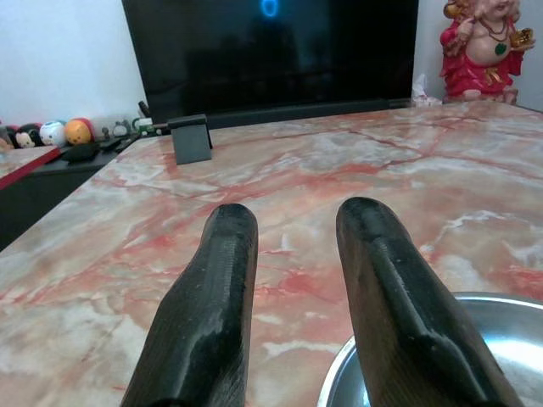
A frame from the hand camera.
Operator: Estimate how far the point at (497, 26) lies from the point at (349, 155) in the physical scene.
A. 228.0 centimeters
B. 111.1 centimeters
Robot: B. 111.1 centimeters
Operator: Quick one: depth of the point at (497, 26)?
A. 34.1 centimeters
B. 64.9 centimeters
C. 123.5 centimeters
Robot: C. 123.5 centimeters
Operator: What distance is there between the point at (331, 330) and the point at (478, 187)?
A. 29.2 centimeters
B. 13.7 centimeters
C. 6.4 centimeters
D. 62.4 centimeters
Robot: A. 29.2 centimeters
